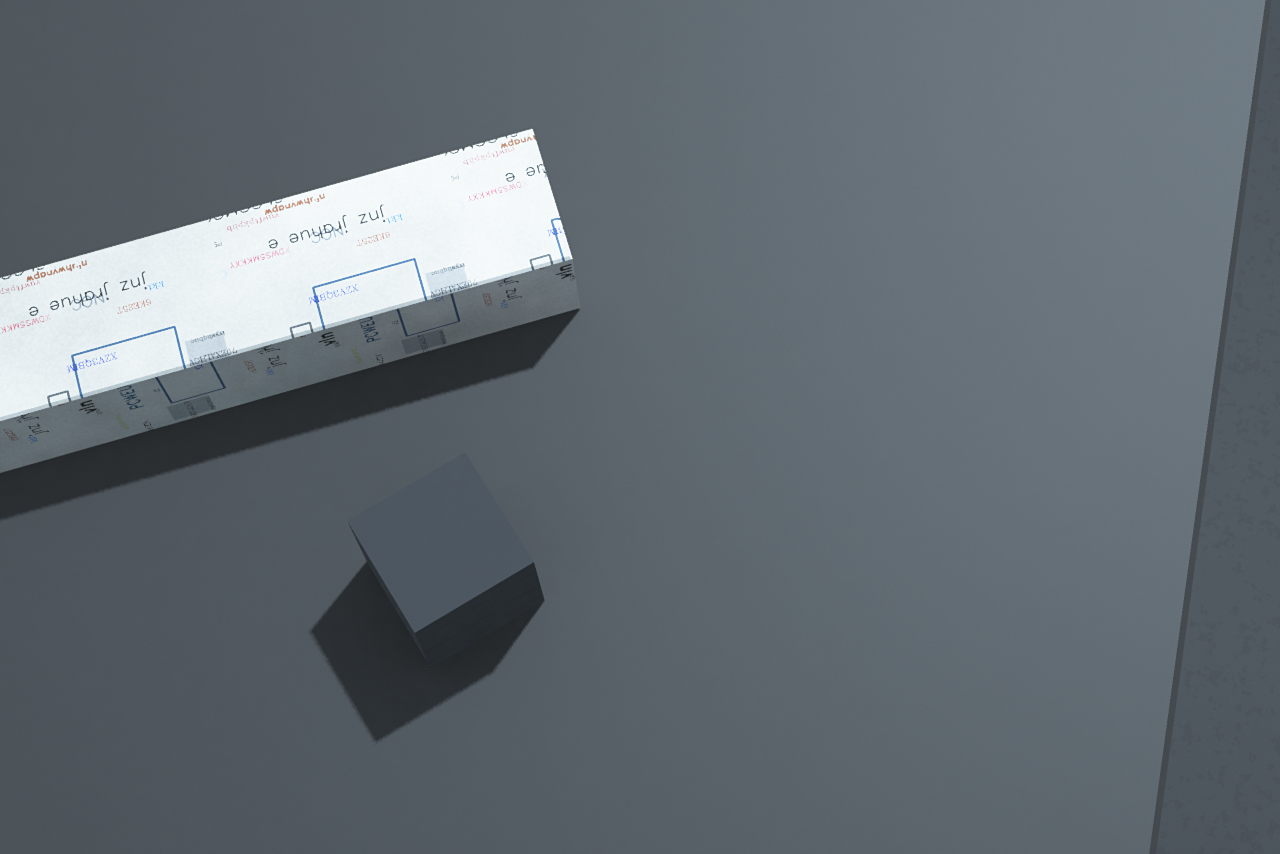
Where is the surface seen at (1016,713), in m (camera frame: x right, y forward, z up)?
(0.102, 0.705, -0.078)

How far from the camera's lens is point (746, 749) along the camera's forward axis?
705 mm

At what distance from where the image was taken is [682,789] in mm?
702

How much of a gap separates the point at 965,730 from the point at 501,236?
186mm

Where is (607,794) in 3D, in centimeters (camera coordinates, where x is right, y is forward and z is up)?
(-0.9, 70.2, -9.9)

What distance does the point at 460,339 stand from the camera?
747mm

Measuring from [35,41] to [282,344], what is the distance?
147 mm

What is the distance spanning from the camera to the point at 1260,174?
155.2 cm

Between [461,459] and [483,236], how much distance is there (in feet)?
0.216

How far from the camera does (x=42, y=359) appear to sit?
0.714 metres

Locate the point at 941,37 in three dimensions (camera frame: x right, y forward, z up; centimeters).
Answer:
(9.0, 77.7, 11.7)

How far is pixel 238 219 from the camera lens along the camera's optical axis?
2.381 feet

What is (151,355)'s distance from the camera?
28.06 inches

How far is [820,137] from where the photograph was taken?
0.767 metres

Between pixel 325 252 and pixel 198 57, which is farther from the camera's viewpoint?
pixel 198 57

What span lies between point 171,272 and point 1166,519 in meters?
0.285

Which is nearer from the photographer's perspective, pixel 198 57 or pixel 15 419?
pixel 15 419

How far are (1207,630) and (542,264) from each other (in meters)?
0.832

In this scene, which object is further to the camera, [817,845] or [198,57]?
[198,57]

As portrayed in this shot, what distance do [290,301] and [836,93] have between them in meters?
0.177

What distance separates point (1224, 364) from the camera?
1.512 metres
